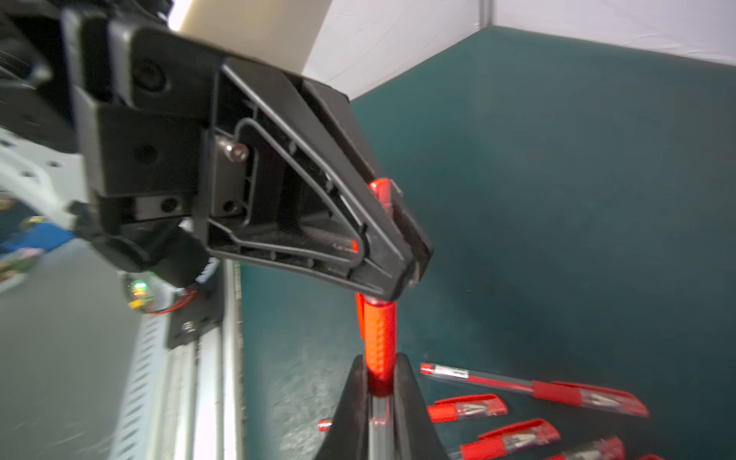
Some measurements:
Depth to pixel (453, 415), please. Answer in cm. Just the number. 19.8
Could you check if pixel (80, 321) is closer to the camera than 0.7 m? Yep.
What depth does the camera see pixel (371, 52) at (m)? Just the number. 0.599
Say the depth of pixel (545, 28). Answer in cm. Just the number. 55.4
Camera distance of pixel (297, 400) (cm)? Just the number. 23.7
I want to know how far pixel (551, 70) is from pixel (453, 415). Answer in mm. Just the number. 543
